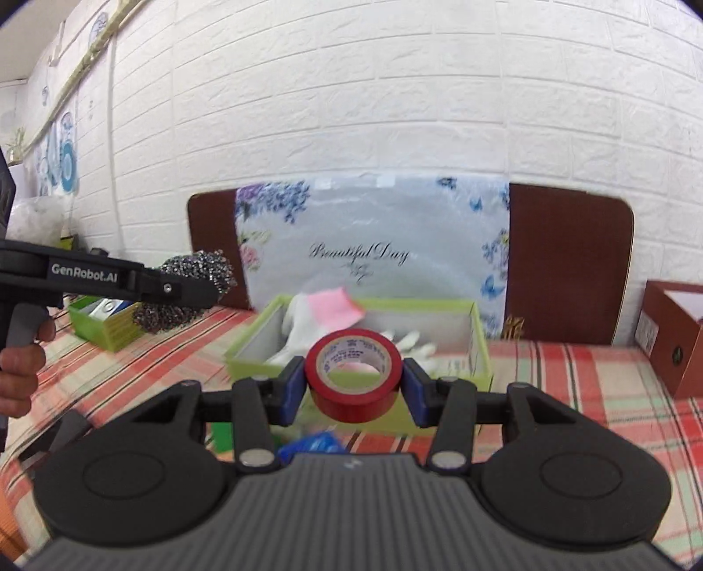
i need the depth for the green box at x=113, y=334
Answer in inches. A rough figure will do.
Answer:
19
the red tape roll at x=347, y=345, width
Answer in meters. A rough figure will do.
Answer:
0.04
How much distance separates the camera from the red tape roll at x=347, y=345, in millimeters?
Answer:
137
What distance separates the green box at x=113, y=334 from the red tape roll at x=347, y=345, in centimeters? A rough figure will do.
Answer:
56
